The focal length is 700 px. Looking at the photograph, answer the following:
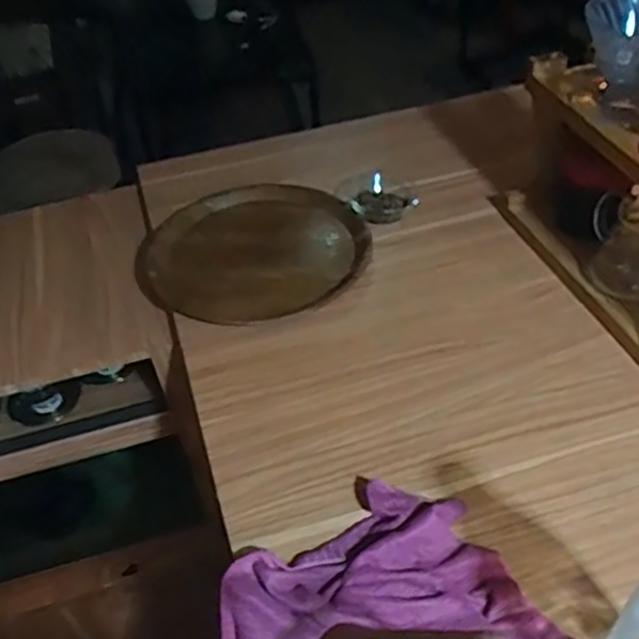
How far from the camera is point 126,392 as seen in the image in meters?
1.042

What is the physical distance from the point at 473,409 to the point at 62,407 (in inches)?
24.21

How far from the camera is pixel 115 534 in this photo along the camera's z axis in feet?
3.978

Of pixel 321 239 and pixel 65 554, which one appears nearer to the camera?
pixel 321 239

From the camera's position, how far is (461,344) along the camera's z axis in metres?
0.832

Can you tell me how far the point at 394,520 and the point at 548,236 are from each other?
47.5 cm

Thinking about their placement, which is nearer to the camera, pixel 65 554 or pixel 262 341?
pixel 262 341

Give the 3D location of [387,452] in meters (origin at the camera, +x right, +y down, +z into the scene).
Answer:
(0.070, 0.138, 0.712)

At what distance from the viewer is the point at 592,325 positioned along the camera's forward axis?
83.5 centimetres

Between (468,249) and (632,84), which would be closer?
(632,84)

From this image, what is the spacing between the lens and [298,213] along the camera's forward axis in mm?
1023

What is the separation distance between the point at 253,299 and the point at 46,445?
37.3 centimetres

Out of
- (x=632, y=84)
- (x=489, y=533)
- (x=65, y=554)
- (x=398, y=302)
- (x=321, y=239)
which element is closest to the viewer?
(x=489, y=533)

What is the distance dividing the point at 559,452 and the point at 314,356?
0.957 feet

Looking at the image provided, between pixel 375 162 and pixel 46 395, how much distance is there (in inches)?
23.74

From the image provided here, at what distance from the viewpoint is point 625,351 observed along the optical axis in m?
0.795

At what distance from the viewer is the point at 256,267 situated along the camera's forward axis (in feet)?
3.125

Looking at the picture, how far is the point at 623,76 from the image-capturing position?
75.3 centimetres

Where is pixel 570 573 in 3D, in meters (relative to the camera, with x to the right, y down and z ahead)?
(0.223, 0.225, 0.598)

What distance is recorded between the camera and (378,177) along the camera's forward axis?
105.5cm

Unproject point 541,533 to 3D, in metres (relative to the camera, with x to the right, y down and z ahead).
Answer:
(0.207, 0.199, 0.631)

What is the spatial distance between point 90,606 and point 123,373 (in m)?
0.433

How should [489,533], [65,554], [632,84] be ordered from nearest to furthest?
1. [489,533]
2. [632,84]
3. [65,554]
